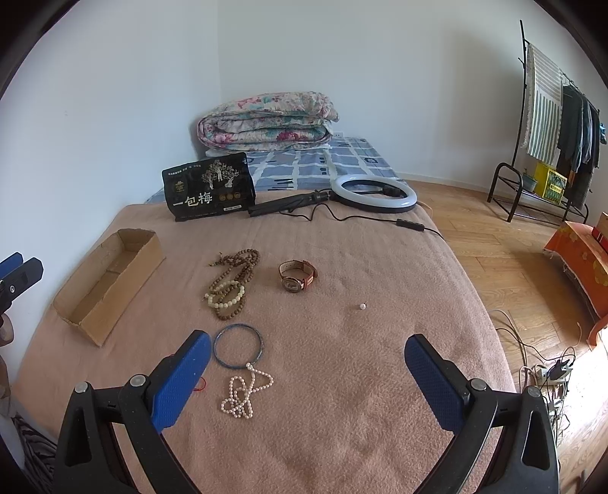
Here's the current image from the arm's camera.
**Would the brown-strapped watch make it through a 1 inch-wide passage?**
no

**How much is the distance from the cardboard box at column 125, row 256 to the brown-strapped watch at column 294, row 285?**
16.8 inches

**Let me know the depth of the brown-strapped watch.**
14.2 inches

